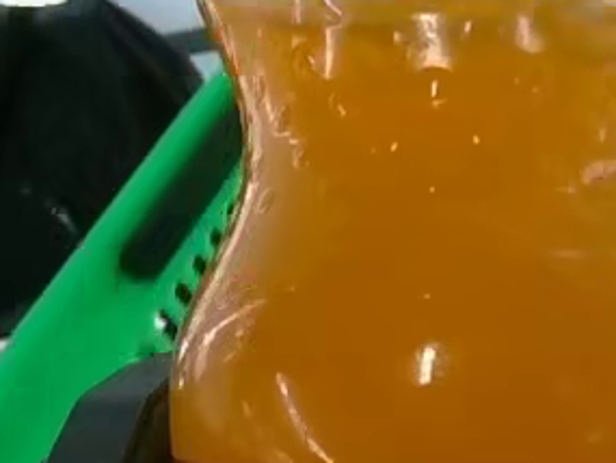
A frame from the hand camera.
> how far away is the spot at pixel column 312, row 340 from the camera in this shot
68mm
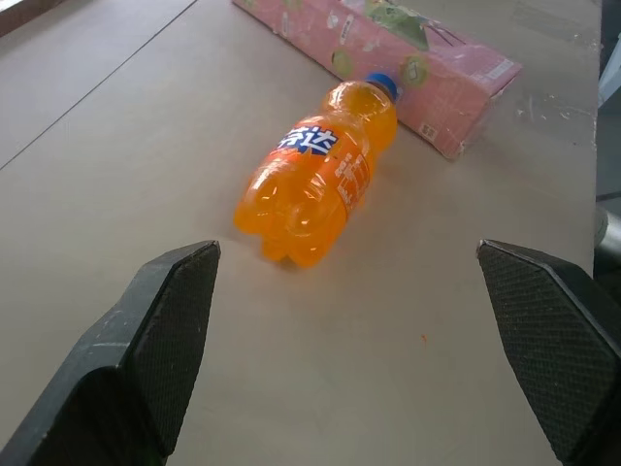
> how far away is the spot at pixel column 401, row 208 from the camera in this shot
255mm
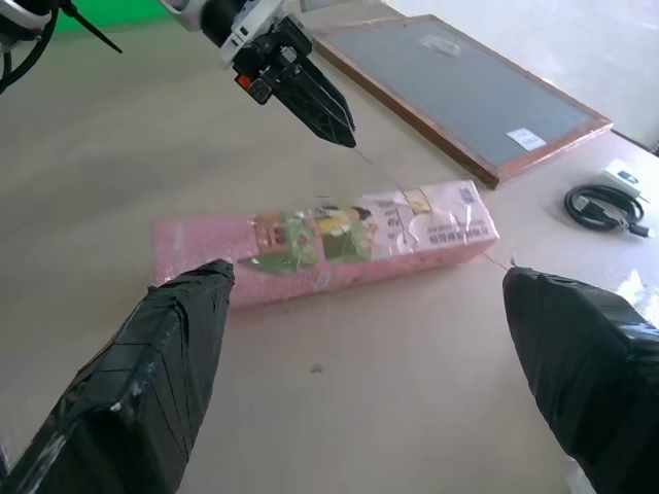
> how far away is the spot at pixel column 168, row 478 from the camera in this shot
64mm
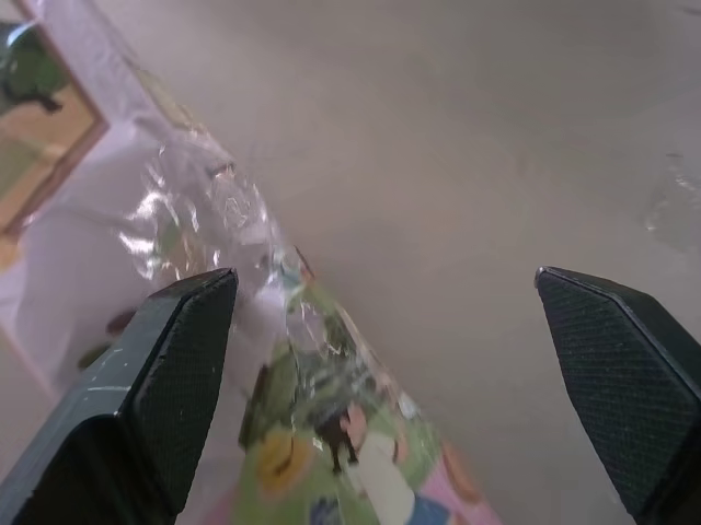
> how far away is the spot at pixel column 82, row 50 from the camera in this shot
101mm
